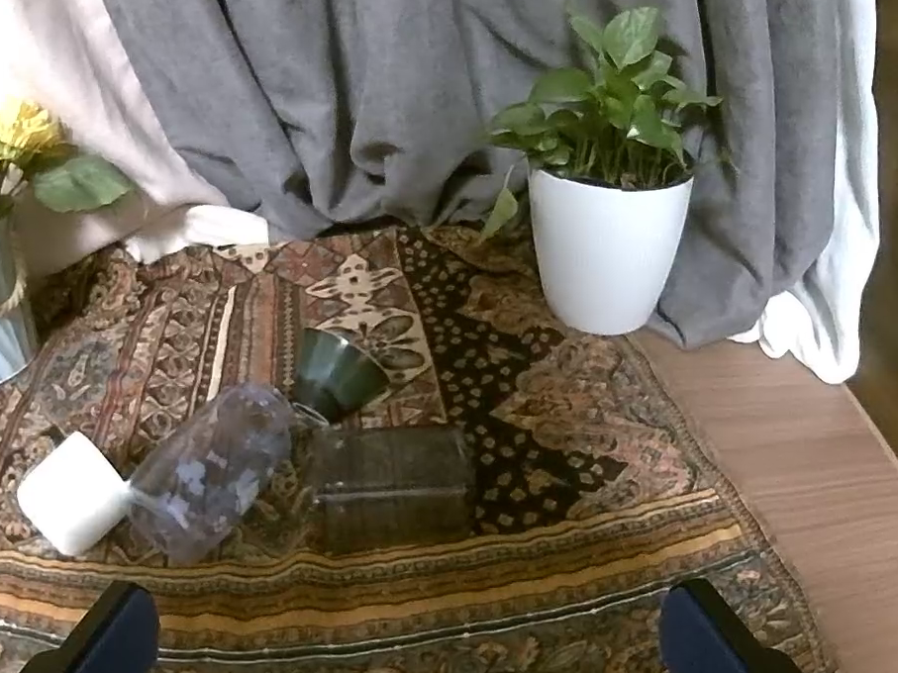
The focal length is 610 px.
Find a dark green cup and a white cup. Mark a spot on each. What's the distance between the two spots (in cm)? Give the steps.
Dark green cup: at (341, 379), depth ≈ 43.4 cm
White cup: at (71, 496), depth ≈ 35.1 cm
Gap across the image ≈ 18.7 cm
Depth gap = 43.4 − 35.1 = 8.3 cm
Total distance = √(gap across the image² + depth gap²) = √(18.7² + 8.3²) = 20.5 cm
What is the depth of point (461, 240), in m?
0.618
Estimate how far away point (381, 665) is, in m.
0.315
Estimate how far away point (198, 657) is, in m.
0.319
